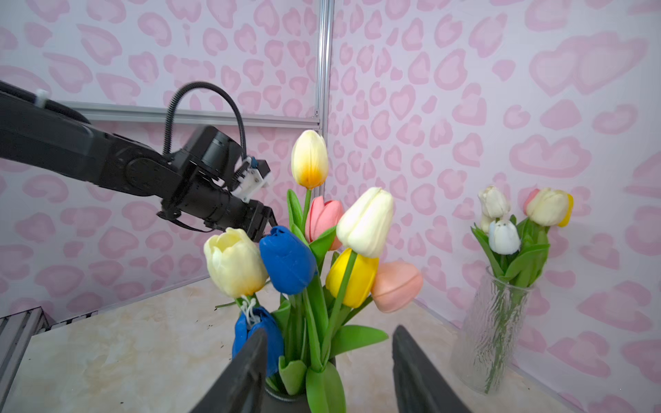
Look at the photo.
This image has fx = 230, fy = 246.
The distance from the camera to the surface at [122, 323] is 48.0 centimeters.
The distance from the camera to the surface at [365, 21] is 62.7 centimeters.
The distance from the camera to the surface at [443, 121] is 51.0 centimeters.
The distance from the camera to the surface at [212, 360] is 42.0 centimeters.
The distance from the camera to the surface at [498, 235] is 30.1 centimeters.
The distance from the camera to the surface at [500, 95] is 42.8 centimeters.
